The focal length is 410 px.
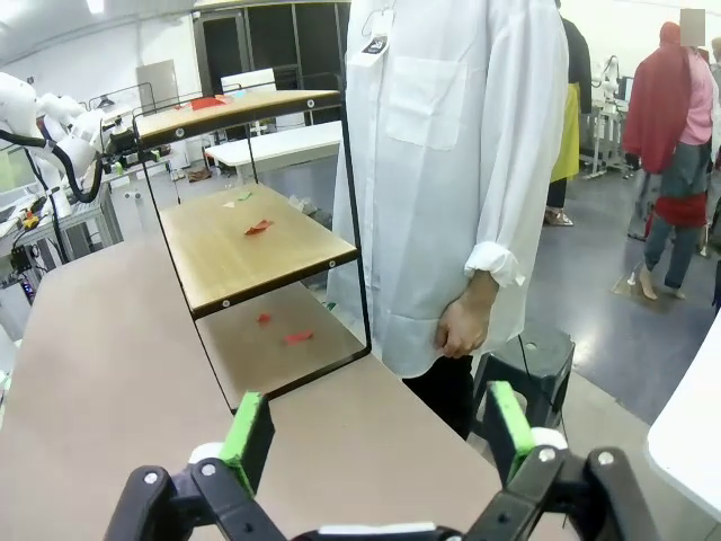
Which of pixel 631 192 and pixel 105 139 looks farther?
pixel 631 192

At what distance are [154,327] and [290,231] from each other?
12.92 inches

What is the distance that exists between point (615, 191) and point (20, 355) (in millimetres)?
4387

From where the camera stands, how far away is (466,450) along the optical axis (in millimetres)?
406

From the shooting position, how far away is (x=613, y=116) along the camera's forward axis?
3.53 m

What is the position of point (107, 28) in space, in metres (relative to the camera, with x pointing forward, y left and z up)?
(3.990, 3.454, 3.420)

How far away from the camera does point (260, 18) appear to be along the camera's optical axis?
204.63 inches

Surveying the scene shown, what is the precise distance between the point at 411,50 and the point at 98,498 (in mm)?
730

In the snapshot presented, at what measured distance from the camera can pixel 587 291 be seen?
2.03 m

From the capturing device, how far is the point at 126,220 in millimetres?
3177

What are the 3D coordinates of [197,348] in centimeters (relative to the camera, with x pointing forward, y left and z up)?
(59.8, 25.7, -10.9)

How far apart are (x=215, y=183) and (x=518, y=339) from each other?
437.4cm

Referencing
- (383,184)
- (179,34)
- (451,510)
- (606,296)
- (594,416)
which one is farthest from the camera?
(179,34)

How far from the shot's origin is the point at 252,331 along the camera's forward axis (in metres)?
0.62

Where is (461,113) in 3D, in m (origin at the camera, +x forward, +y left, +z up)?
(0.529, -0.142, 0.235)

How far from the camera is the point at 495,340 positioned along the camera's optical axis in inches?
28.32

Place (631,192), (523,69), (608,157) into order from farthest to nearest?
1. (608,157)
2. (631,192)
3. (523,69)

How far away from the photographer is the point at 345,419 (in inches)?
18.18

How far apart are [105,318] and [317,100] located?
2.010 feet

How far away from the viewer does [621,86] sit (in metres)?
3.59

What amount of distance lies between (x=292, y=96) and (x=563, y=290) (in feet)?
6.87

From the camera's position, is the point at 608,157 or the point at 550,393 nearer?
the point at 550,393
